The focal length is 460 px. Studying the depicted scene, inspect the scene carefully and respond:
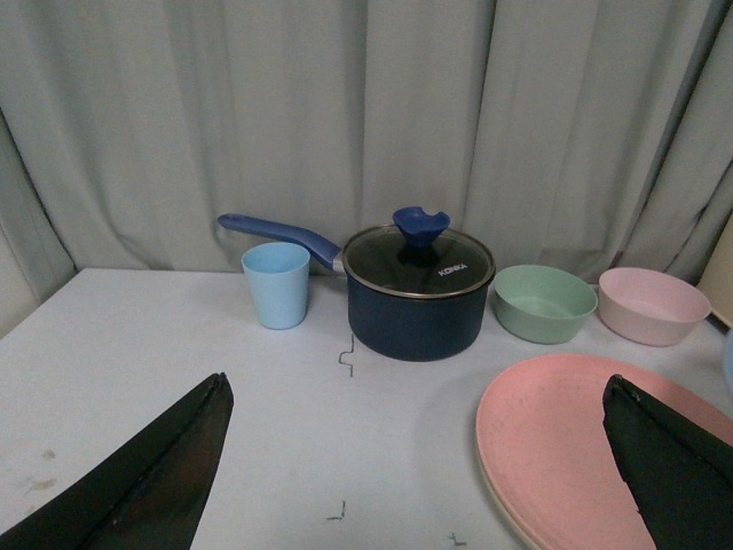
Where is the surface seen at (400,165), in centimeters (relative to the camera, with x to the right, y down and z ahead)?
(4.0, -13.6, 53.5)

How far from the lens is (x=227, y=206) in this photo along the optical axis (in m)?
0.578

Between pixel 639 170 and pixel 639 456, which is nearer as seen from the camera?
pixel 639 456

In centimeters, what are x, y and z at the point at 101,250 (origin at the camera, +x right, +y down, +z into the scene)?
(-36.6, -4.3, 62.7)

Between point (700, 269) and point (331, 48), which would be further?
point (700, 269)

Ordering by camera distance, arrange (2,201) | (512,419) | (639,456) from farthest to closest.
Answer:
(2,201) > (512,419) > (639,456)

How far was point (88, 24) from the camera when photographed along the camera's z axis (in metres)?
0.462

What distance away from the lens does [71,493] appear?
0.066 m

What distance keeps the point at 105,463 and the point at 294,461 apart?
335mm

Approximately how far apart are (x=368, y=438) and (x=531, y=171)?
0.351 metres

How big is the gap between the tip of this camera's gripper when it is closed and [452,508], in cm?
29.3

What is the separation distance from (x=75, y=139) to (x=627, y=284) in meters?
0.703

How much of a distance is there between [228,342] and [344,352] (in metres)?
0.133

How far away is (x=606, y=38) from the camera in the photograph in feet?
1.507

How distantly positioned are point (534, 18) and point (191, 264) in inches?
19.93

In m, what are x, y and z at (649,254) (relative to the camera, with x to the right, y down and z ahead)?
(0.376, -0.036, 0.601)

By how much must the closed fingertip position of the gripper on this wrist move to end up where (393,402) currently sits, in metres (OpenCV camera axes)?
(0.017, 0.096, 0.342)

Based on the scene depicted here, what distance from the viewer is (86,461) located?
38.2cm

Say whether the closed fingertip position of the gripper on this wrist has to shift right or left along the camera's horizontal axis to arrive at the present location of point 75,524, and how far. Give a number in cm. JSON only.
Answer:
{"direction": "left", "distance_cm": 4.8}

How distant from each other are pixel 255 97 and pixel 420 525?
0.438 meters

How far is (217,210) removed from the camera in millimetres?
580

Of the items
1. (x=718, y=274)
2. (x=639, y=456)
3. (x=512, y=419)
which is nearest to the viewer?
(x=639, y=456)

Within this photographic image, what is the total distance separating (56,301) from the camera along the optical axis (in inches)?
22.79

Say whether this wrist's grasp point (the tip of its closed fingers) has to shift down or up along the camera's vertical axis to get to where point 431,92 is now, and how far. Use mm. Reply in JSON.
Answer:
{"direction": "up", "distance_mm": 223}

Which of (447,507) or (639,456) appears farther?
(447,507)

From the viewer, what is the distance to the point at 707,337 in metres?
0.546

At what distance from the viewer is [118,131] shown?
20.58 inches
